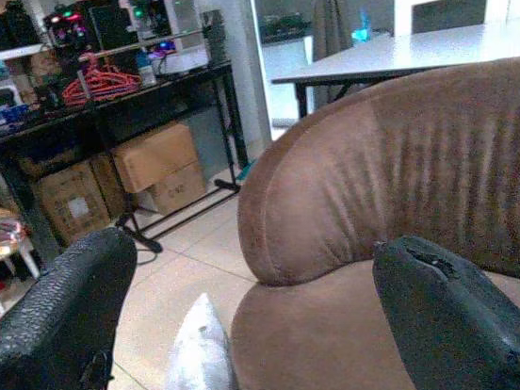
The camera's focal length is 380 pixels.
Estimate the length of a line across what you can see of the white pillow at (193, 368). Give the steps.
True size ≈ 12.3 cm
Edges: (170, 366), (233, 373)
Size in pixels = √((233 - 170)² + (373 - 366)²) = 63 px
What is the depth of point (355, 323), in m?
0.66
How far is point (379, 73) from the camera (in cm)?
94.9
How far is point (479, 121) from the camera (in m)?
0.71
